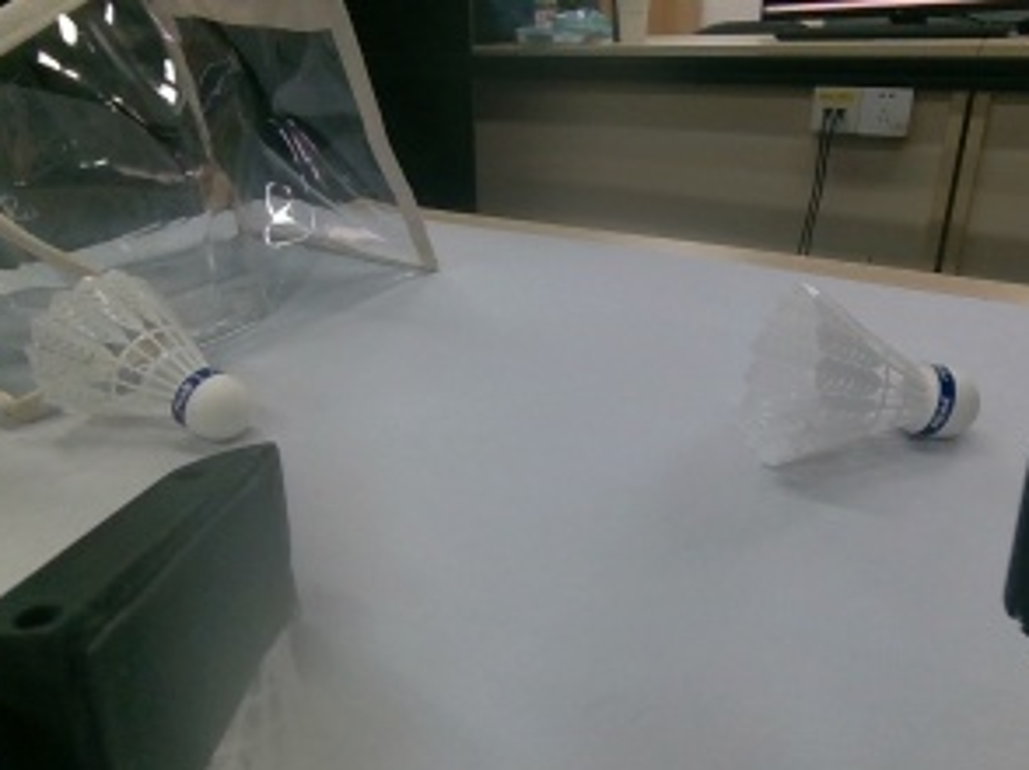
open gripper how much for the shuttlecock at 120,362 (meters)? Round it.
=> Approximately 0.05 meters
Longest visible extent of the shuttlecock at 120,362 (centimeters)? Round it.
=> Approximately 7 centimeters
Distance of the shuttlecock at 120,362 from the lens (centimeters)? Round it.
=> Approximately 29 centimeters
